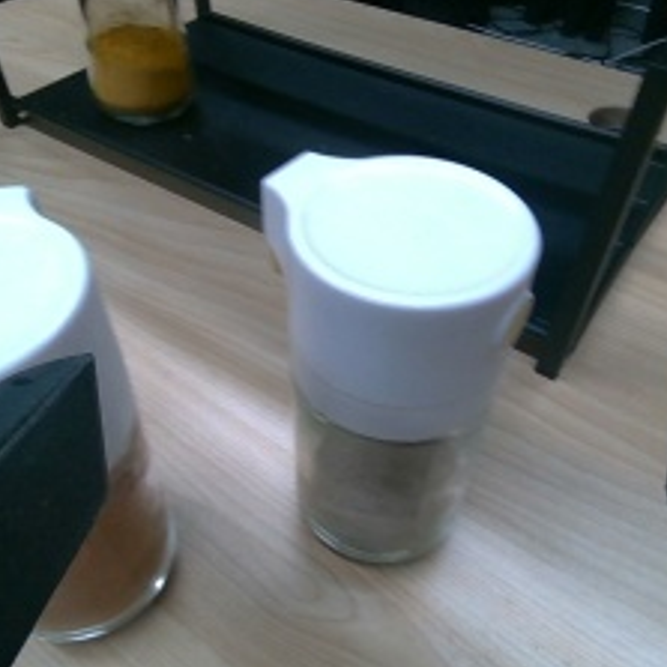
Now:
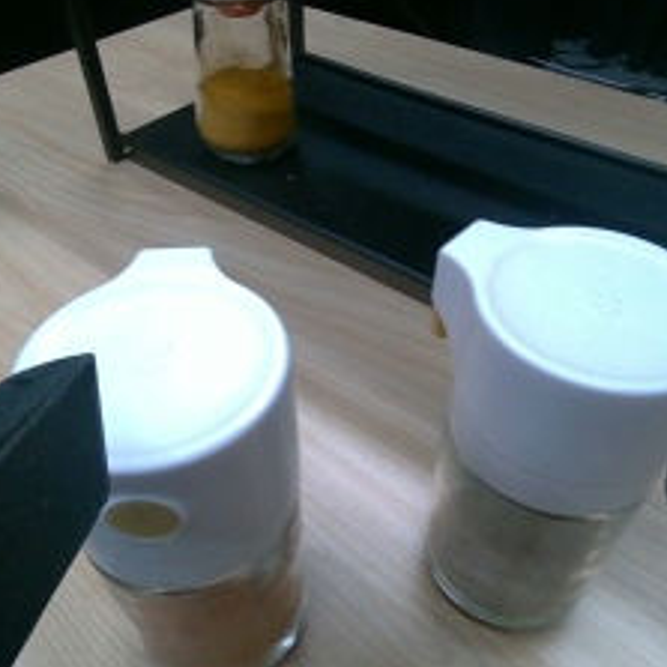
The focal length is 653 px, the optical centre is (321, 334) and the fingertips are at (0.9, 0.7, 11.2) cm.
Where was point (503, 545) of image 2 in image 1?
[358, 480]
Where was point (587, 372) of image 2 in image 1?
[392, 291]
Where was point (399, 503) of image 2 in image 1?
[280, 452]
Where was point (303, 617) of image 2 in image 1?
[173, 564]
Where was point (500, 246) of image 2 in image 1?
[323, 176]
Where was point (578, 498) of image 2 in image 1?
[408, 422]
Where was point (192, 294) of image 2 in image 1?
[0, 230]
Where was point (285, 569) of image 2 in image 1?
[130, 510]
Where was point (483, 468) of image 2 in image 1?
[321, 403]
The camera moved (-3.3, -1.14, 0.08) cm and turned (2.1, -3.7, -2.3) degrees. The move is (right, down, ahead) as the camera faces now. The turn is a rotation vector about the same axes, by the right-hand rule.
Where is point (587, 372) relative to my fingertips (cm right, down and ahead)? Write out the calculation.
Match in image 1: (392, 291)
Lens distortion: small
With the camera's turn undone = (392, 291) rotated by (-2.1, 3.7, 2.3) degrees = (436, 318)
Shift in x = 436 - 587 = -151 px
Pixels from centre = 436 - 321 = 115 px
Depth = (focal length * move right - pixels from centre * move ahead) / shift = (653 * (-3.3) - 115 * 0.08) / (-151) = (-2154.9 - 9.2) / (-151) = -2164.1 / (-151) = 14.3 cm
Right of the camera = (x - centre x) * depth / focal length = (587 - 321) * 14.3 / 653 = 5.8 cm
Down from the camera = (y - centre y) * depth / focal length = (372 - 334) * 14.3 / 653 = 0.8 cm
From the fingertips = (right, down, depth) - fingertips = (5.8, 0.8, 14.3) - (0.9, 0.7, 11.2) = (4.9, 0.1, 3.1) cm
Between the fingers? no
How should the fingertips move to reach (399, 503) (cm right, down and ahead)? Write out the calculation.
Match in image 1: (280, 452)
Lens distortion: small
With the camera's turn undone = (280, 452) rotated by (-2.1, 3.7, 2.3) degrees = (317, 476)
Shift in x = 317 - 399 = -82 px
Pixels from centre = 317 - 321 = -4 px
Depth = (focal length * move right - pixels from centre * move ahead) / shift = (653 * (-3.3) - (-4) * 0.08) / (-82) = (-2154.9 - (-0.32)) / (-82) = -2154.58 / (-82) = 26.3 cm
Right of the camera = (x - centre x) * depth / focal length = (399 - 321) * 26.3 / 653 = 3.1 cm
Down from the camera = (y - centre y) * depth / focal length = (503 - 334) * 26.3 / 653 = 6.8 cm
From the fingertips = (right, down, depth) - fingertips = (3.1, 6.8, 26.3) - (0.9, 0.7, 11.2) = (2.2, 6.1, 15.1) cm
Between the fingers? no
